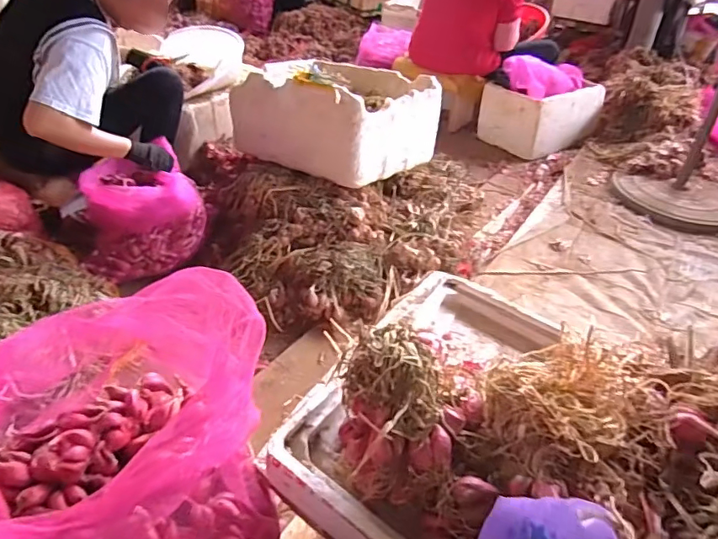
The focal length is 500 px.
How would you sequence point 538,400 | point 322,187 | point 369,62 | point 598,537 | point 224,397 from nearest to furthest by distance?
point 598,537, point 538,400, point 224,397, point 322,187, point 369,62

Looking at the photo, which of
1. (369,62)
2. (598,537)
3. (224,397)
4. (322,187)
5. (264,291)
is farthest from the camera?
(369,62)

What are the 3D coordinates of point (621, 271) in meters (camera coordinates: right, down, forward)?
(0.758, 0.003, 1.439)

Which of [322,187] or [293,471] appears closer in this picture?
[293,471]

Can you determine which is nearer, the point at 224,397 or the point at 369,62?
the point at 224,397

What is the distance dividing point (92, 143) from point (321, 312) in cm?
70.9

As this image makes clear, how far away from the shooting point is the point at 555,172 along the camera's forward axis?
6.470ft

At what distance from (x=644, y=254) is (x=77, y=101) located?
1619 millimetres

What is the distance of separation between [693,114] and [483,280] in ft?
4.53

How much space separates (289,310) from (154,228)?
42.0cm

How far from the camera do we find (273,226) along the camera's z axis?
1.36 metres

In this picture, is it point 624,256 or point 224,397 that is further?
point 624,256

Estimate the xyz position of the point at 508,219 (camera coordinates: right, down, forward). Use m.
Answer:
(0.508, -0.173, 1.680)

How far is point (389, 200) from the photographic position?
157.0cm

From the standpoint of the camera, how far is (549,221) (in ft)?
5.41

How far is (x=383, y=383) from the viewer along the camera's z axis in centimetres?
50.3

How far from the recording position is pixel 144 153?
52.94 inches

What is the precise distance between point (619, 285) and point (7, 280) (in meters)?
1.53

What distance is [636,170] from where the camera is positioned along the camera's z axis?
1.87 m

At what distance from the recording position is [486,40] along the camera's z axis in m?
2.08

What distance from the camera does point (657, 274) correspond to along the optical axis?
144.7 cm

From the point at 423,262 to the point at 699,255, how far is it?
898mm

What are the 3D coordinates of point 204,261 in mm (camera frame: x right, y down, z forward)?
(-436, -26, 1419)
